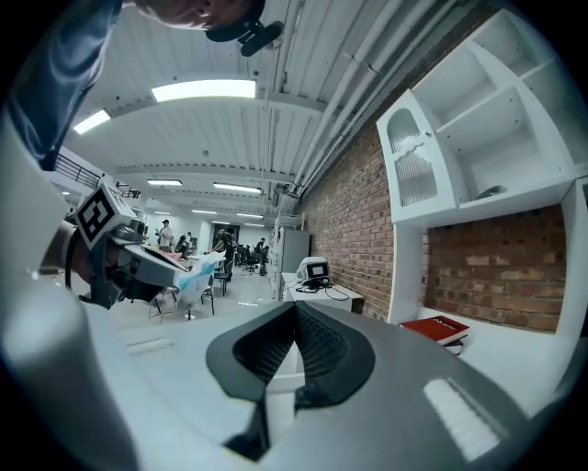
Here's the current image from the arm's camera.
<question>Is it more than 4.1 m from the camera to the spot at <265, 177>?</question>
<answer>No</answer>
<question>Which one is closer up, the spot at <372, 230> or the spot at <277, 191>?</question>
<answer>spot at <372, 230></answer>
<question>What depth would a depth sensor at the camera report for the spot at <240, 200> (m)? Leave out the unit.</question>
<answer>4.07</answer>
<question>How far off is the spot at <280, 234> from whoever took this picture (m)? Leave out the unit.</question>
<answer>2.65</answer>
<question>Find the depth of the spot at <230, 173>. (in m) Leave out the unit.</question>
<answer>3.01</answer>
<question>Camera distance of the spot at <322, 275> (m)? Leave out the unit.</question>
<answer>1.41</answer>
